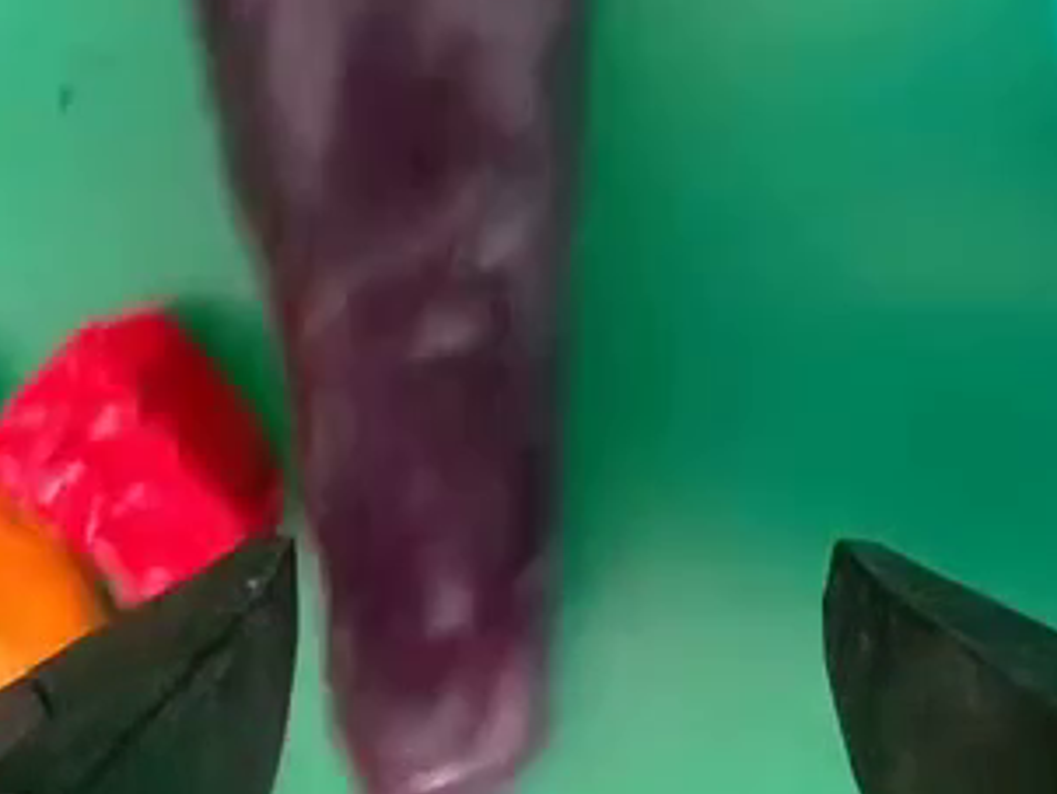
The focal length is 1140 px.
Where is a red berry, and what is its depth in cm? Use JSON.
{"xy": [141, 442], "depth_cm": 12.3}
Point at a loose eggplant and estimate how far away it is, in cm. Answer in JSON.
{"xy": [386, 341], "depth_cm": 10.6}
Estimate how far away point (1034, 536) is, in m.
0.13
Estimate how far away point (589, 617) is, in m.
0.14
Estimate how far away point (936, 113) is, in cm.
12.3
